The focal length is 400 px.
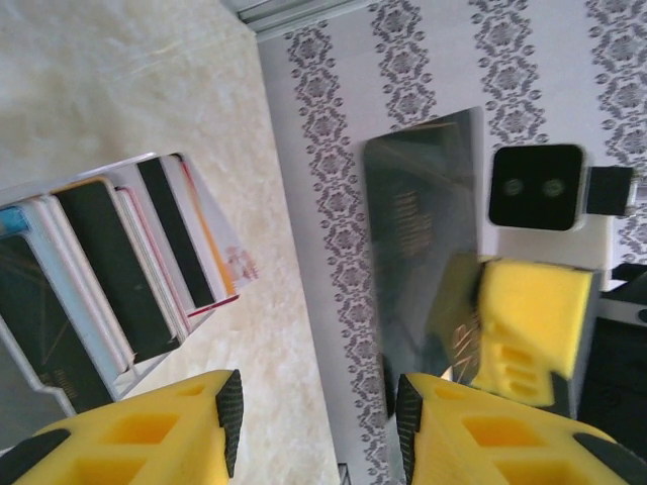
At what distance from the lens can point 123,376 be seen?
18.4 centimetres

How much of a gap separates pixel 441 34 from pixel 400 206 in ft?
1.895

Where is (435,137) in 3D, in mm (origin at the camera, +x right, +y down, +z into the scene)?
(27, -24, 90)

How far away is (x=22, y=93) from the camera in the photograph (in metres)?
0.218

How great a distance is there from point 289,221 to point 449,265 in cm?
50.5

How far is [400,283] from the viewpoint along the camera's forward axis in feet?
0.292

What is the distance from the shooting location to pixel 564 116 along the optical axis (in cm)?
52.7

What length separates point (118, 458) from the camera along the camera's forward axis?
0.058 meters

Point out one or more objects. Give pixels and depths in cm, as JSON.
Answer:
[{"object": "holder", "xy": [112, 274], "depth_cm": 18.3}, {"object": "card", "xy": [420, 244], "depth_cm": 9.2}]

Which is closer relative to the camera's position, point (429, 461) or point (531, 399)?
point (429, 461)

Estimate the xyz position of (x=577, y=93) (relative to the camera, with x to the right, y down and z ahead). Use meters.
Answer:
(0.345, -0.202, 0.520)

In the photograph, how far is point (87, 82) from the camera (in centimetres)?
26.4

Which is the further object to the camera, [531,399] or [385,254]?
[531,399]

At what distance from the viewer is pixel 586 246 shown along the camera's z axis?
0.188 meters

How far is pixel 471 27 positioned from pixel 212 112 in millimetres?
382

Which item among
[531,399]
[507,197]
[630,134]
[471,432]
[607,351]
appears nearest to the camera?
[471,432]

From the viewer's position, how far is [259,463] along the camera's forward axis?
15.66 inches

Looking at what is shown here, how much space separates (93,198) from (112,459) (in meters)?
0.145
